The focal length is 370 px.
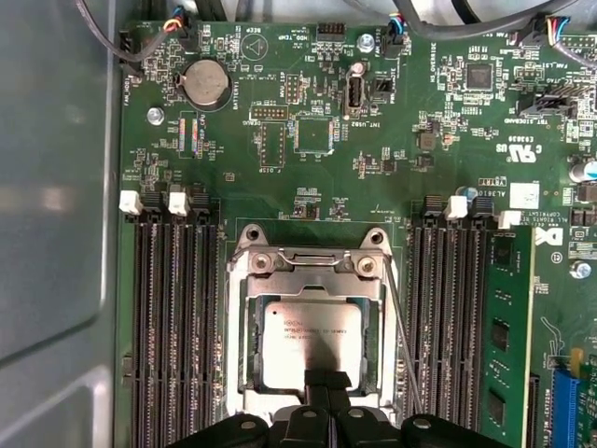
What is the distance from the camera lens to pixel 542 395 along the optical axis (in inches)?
6.58

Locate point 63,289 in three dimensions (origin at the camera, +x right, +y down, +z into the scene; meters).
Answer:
(-0.088, 0.023, 0.137)

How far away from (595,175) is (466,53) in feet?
0.251

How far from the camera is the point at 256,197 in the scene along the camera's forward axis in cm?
16.8

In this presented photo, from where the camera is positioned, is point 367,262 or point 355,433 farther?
point 367,262

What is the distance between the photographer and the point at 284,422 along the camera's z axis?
0.104 meters

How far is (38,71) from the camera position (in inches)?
4.74

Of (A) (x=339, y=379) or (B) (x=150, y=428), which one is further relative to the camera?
(B) (x=150, y=428)

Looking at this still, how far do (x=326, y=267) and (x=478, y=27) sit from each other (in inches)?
4.85

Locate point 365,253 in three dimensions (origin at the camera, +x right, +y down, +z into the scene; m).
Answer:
(0.029, 0.011, 0.162)

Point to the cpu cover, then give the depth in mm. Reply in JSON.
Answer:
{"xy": [312, 267], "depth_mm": 162}

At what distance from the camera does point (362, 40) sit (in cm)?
16.4

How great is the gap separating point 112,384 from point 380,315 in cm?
12.8

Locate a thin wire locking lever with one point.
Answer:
(404, 345)

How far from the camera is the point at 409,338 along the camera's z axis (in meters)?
0.166

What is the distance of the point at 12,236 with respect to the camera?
0.111 meters

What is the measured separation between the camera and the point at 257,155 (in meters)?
0.168

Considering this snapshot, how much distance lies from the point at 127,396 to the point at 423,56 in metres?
0.207

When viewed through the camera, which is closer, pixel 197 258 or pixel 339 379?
pixel 339 379
